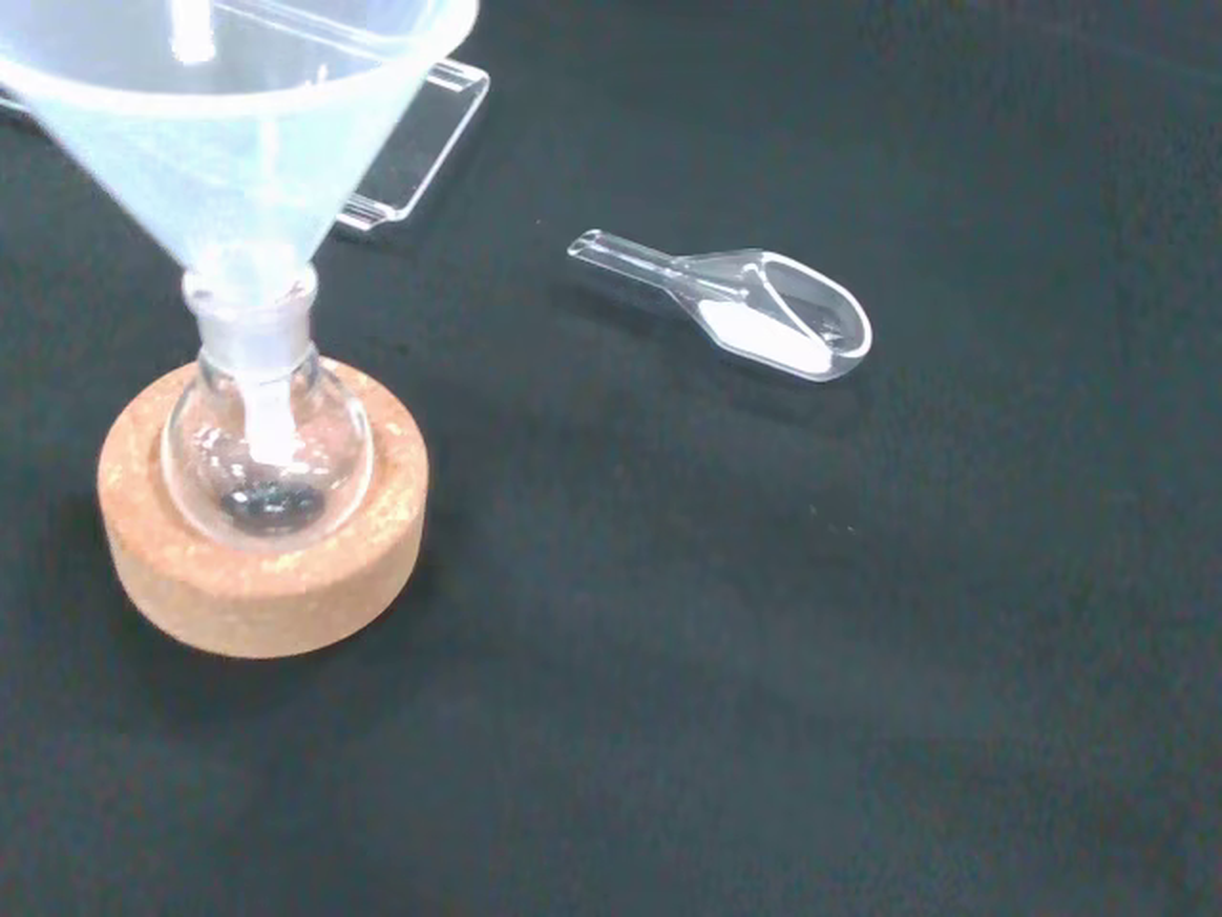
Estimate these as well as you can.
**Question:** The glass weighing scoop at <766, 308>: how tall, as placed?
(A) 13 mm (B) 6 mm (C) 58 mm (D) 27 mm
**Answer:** D

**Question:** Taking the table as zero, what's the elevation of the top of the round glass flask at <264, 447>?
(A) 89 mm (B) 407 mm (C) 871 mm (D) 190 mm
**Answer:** A

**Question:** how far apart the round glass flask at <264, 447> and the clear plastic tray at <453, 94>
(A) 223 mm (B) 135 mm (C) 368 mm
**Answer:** A

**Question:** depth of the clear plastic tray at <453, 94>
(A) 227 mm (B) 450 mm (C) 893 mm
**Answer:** B

